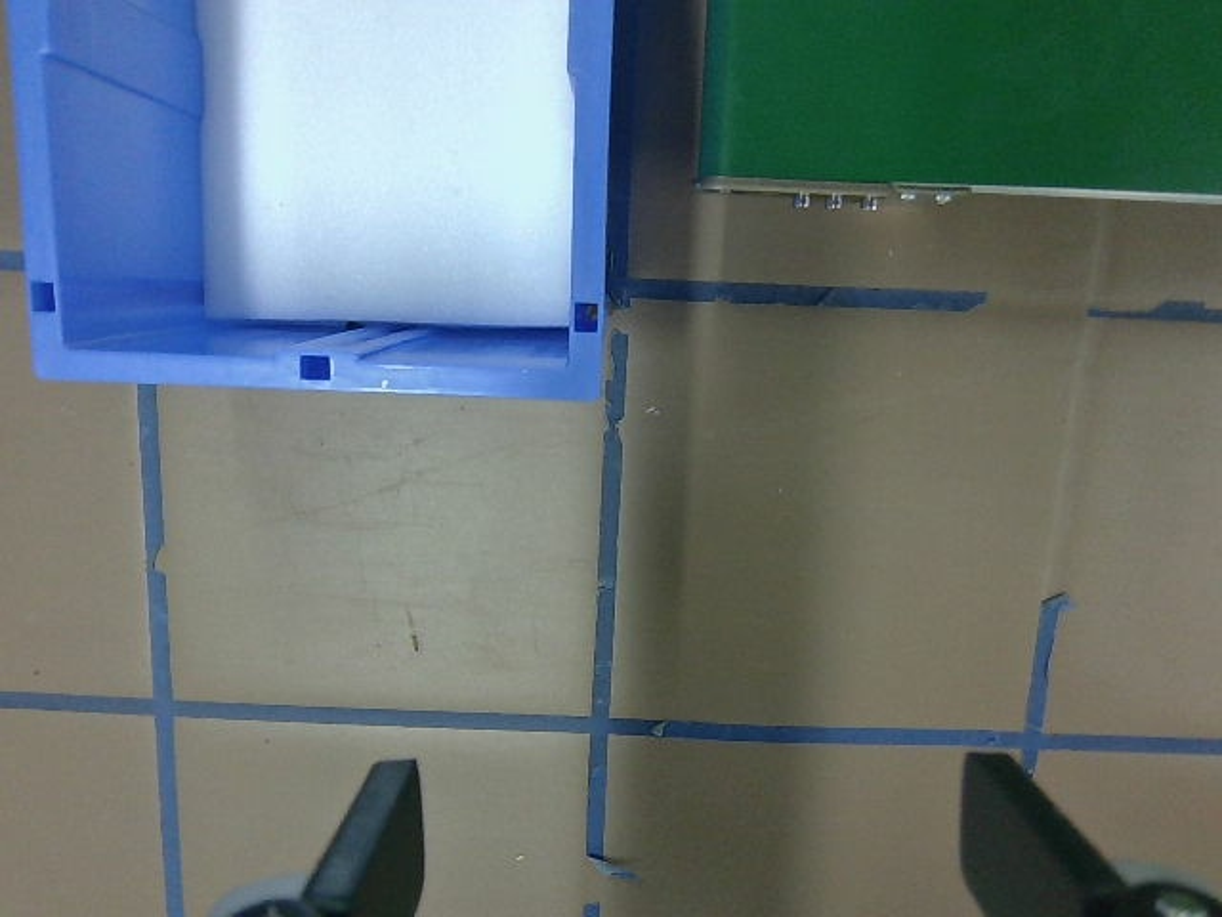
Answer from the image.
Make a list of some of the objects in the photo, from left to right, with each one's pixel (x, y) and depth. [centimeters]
blue plastic bin: [109, 94], 33.0 cm
white foam sheet: [411, 161], 40.1 cm
green board: [1117, 98], 35.4 cm

